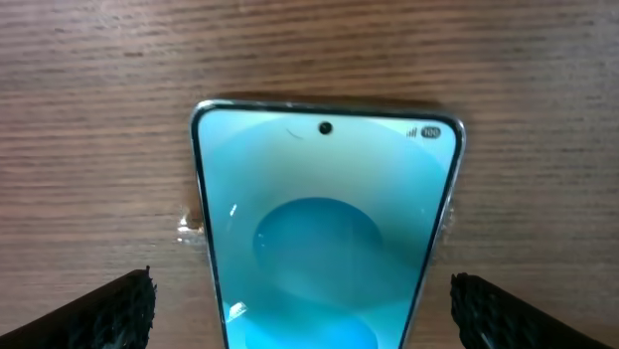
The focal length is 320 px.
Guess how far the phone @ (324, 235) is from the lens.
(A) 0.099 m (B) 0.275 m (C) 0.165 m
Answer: A
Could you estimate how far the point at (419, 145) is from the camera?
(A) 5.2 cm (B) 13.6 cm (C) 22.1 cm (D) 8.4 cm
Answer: D
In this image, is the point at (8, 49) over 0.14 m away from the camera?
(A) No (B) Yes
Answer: A
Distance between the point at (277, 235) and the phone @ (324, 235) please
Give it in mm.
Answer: 14 mm
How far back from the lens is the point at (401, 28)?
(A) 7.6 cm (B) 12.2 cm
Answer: A
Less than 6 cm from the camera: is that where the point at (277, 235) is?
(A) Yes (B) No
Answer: B
